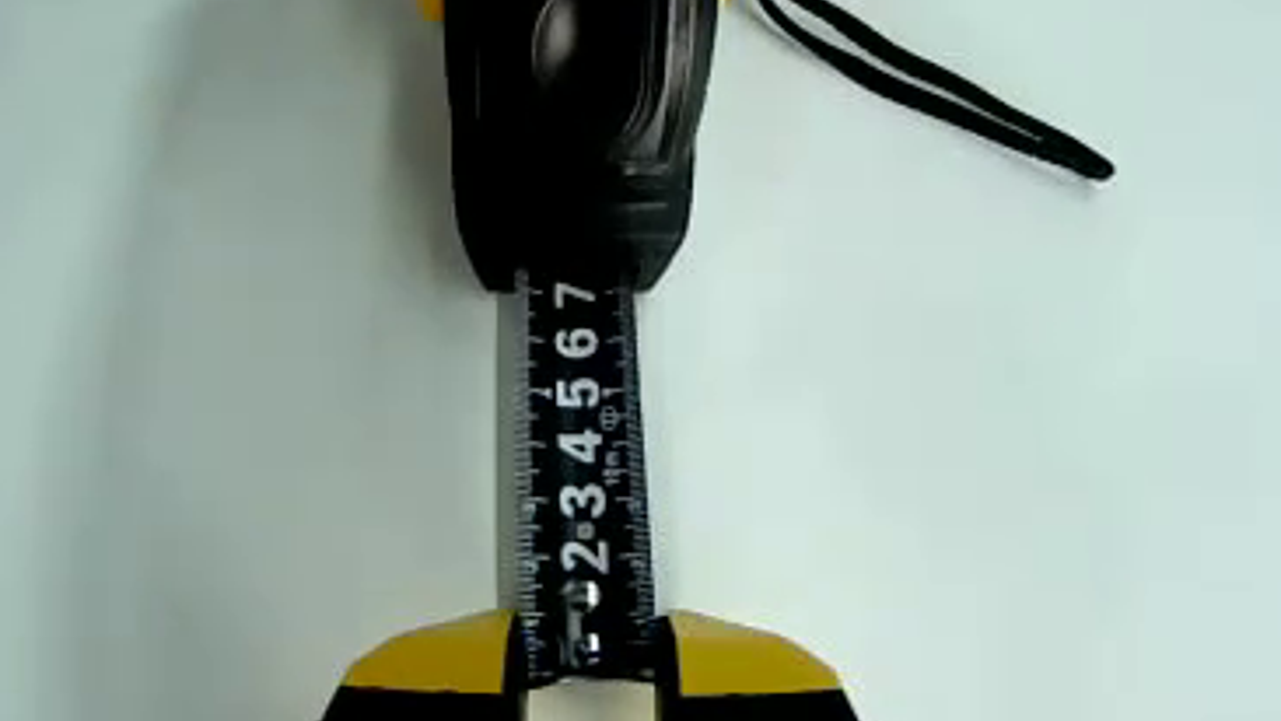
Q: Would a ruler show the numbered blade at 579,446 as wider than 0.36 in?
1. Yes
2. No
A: 1
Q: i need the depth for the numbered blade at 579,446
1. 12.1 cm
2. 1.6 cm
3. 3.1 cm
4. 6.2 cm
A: 1
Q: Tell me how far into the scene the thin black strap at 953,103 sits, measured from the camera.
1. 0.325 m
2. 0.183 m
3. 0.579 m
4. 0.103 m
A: 2
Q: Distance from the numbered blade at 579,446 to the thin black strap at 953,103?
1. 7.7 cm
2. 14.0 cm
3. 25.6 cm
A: 2
